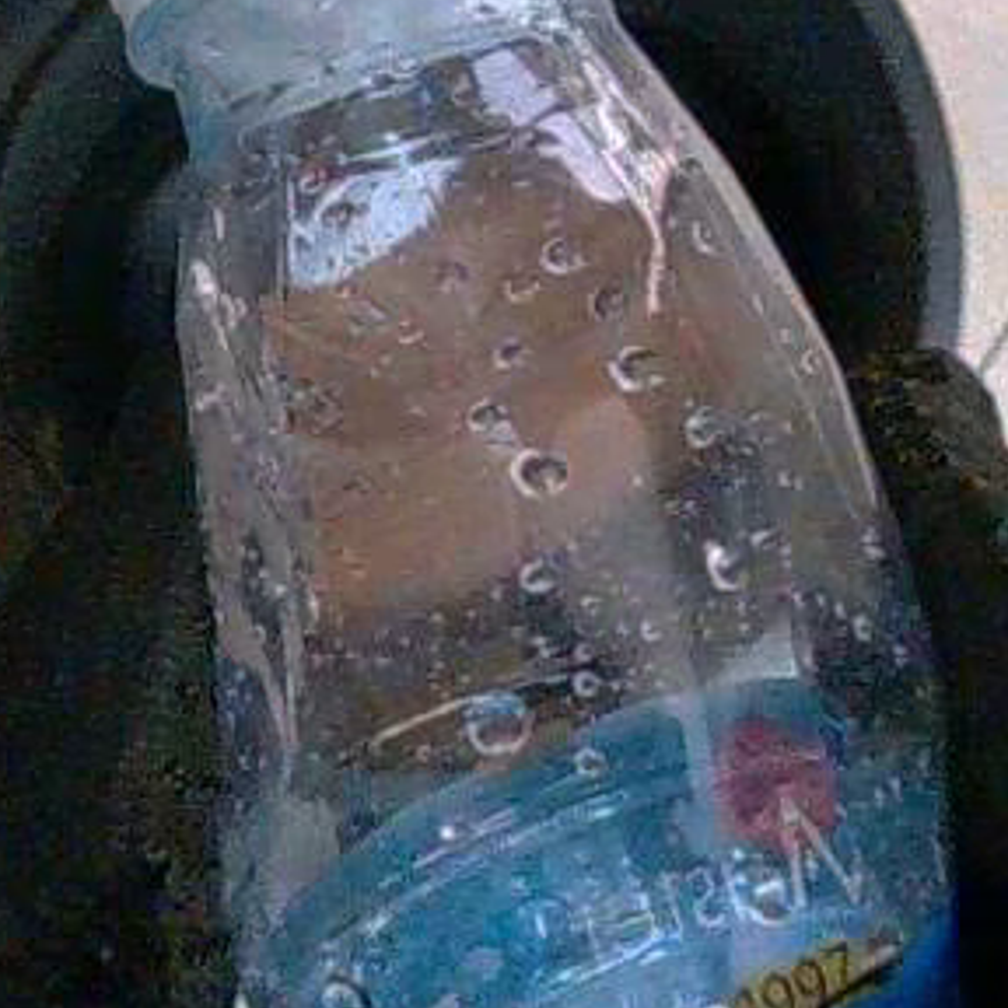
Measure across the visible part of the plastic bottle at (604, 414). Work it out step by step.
Actual size ≈ 3.7 cm
Edge pixels: (196, 471), (844, 381)
Size in pixels = √((844 - 196)² + (471 - 381)²) = 654 px
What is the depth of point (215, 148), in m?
0.08
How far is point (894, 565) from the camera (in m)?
0.07
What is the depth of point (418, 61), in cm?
7.8
